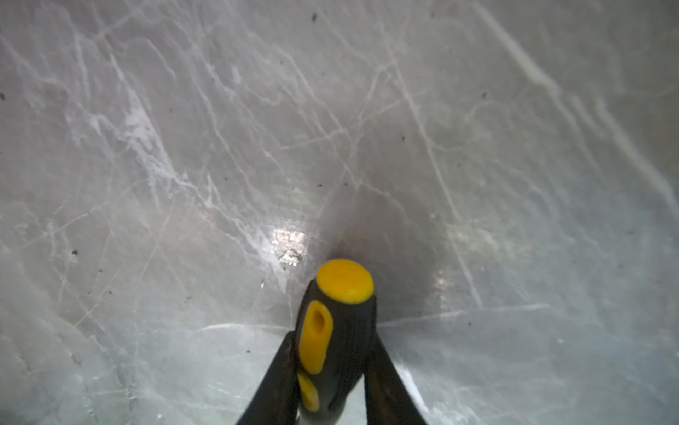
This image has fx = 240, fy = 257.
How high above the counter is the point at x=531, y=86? Roughly 0.0cm
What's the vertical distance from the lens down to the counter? Roughly 7.9cm
